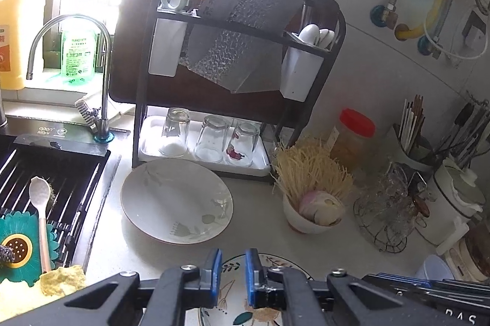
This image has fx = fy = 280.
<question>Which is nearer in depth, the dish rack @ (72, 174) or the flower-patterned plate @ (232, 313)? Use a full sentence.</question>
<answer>Looking at the dish rack @ (72, 174) and the flower-patterned plate @ (232, 313), the camera sits closer to the flower-patterned plate.</answer>
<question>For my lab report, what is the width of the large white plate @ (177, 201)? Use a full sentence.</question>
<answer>Width-wise, the large white plate @ (177, 201) comes in at 18.8cm.</answer>
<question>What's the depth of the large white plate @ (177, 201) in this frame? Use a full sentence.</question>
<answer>The large white plate @ (177, 201) has a depth from the camera of 47.8cm.</answer>
